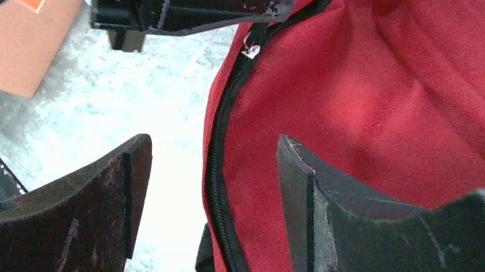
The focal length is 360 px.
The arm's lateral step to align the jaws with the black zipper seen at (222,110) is 0.1 in to the right.
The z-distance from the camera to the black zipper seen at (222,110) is 8.4 in.
